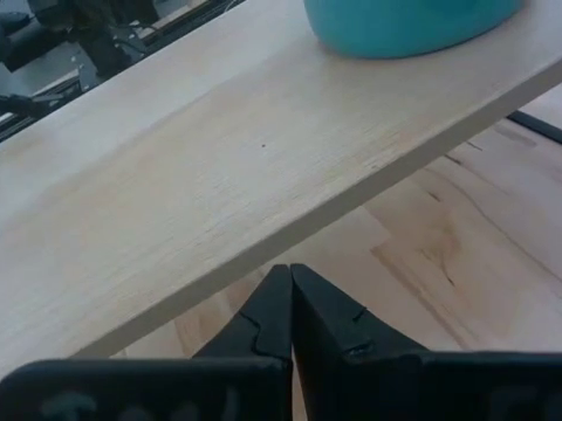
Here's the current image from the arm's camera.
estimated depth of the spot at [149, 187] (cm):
16.2
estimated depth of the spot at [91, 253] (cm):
14.6
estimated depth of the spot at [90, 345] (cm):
11.8
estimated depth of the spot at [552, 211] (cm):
25.5
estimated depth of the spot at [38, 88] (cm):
74.0
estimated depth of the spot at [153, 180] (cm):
16.4
